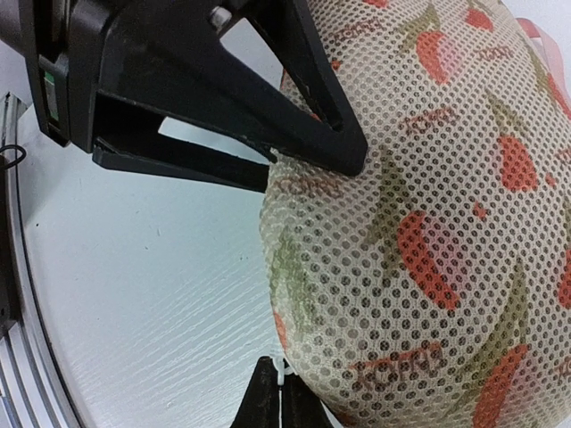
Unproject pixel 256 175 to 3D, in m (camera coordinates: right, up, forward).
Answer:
(-0.008, 0.014, 0.109)

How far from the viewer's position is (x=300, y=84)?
0.300ft

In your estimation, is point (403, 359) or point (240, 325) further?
point (240, 325)

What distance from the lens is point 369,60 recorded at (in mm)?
105

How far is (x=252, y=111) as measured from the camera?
0.221 ft

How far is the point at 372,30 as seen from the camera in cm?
10.7

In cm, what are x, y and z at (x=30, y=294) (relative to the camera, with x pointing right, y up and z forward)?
(-20.3, -6.5, 18.8)

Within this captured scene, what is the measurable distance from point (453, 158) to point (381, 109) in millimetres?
31

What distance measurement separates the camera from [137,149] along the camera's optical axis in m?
0.090

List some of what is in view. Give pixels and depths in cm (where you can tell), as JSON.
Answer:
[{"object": "laundry bag", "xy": [428, 222]}, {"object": "worktop", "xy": [134, 293], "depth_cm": 17.1}]

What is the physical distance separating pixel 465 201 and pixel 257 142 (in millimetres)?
67

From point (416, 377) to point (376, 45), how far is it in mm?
117

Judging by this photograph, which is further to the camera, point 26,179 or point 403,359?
point 26,179

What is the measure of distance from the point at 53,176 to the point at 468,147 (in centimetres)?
30.5

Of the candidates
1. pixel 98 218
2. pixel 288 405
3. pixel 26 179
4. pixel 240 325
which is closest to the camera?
pixel 288 405

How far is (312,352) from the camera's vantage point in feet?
0.235

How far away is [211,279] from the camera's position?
16.3 cm

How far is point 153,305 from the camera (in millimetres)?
166
